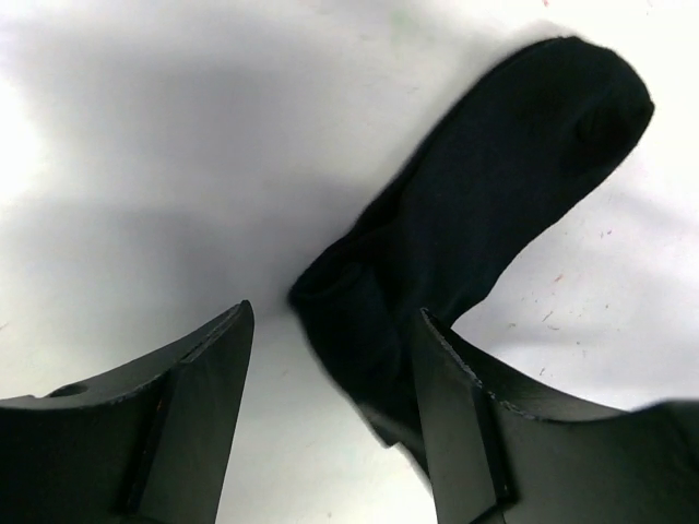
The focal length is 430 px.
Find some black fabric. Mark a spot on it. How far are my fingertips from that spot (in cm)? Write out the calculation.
Where the fingertips would meet: pixel (330, 315), depth ≈ 14.9 cm
Black fabric: pixel (549, 122), depth ≈ 18.1 cm
Forward = object depth - fingertip depth = 18.1 - 14.9 = 3.2 cm
Right of the fingertips ≈ 9.2 cm
Down from the fingertips ≈ -7.8 cm
Distance = √(forward² + right² + down²) = √(3.2² + 9.2² + (-7.8)²) = 12.5 cm
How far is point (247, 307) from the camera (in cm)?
14.6
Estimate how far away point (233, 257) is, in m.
0.150
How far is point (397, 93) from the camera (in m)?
0.149
